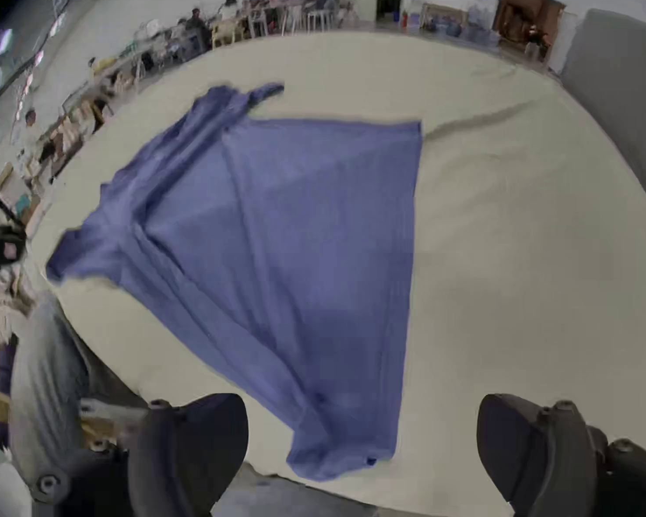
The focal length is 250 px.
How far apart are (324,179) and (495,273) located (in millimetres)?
212

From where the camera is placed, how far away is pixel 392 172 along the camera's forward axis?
279 mm

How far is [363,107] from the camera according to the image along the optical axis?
0.38m

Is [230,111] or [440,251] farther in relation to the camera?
[230,111]

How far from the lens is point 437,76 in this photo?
0.47m

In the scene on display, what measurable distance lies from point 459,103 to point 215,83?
67.7 cm

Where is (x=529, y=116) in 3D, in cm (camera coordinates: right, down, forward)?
(44.2, -34.1, 36.8)

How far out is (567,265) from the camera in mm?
183

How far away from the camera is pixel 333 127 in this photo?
13.60 inches

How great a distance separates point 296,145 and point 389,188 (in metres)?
0.15

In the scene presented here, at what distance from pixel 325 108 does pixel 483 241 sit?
0.34 m

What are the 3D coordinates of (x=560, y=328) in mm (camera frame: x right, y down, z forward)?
(246, 68, 170)

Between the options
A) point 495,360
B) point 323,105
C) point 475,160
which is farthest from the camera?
point 323,105

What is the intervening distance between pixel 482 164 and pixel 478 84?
0.42 meters

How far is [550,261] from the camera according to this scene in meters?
0.19

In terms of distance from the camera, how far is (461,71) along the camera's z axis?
1.702 feet

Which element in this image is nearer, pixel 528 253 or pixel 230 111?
pixel 528 253

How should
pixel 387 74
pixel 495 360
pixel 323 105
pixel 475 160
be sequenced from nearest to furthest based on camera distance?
pixel 495 360, pixel 475 160, pixel 323 105, pixel 387 74

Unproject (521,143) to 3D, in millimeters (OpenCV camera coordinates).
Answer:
(325, -210, 304)

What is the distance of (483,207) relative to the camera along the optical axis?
234 mm

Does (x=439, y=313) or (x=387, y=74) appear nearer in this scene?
(x=439, y=313)

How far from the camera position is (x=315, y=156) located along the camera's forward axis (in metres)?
0.31

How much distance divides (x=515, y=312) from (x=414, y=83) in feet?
1.68
